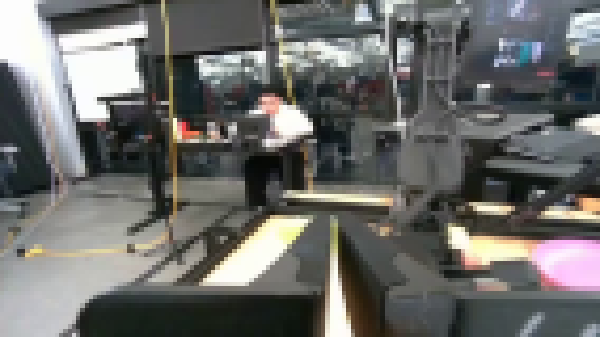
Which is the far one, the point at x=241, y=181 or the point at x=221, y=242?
the point at x=241, y=181
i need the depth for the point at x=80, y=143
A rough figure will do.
~4.3 metres
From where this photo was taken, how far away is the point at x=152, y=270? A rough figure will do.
~2.1 metres
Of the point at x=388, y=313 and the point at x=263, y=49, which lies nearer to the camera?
the point at x=388, y=313
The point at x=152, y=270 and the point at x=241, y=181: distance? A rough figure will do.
~1.8 metres
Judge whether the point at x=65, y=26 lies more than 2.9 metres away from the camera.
yep
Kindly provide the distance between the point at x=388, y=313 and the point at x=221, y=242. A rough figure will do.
~0.6 metres
